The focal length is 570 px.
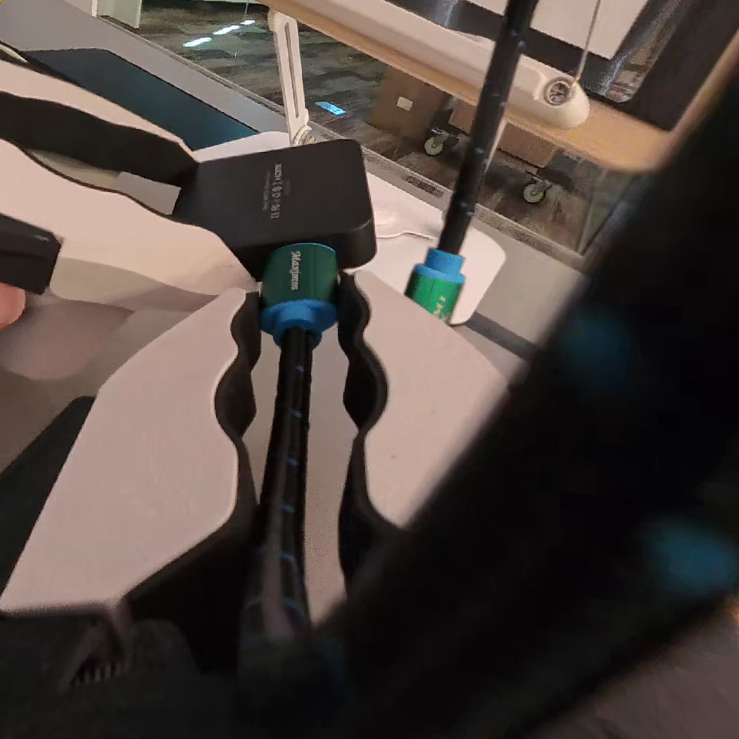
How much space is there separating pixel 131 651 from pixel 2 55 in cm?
18.1

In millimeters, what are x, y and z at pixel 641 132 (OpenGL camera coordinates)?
(118, 107, -257)

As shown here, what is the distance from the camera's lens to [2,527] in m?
0.069

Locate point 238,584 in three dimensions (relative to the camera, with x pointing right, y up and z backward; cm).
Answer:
(-1.8, -2.8, -7.8)

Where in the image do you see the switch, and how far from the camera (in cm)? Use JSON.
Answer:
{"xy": [282, 192], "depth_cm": 16.4}

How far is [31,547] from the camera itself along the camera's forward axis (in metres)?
0.067

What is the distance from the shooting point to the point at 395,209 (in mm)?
429

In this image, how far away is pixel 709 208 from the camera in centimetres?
3.4

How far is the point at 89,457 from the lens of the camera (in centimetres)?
7.9

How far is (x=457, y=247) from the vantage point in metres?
0.163

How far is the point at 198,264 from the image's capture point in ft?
0.441

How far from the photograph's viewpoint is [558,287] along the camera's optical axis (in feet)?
1.477
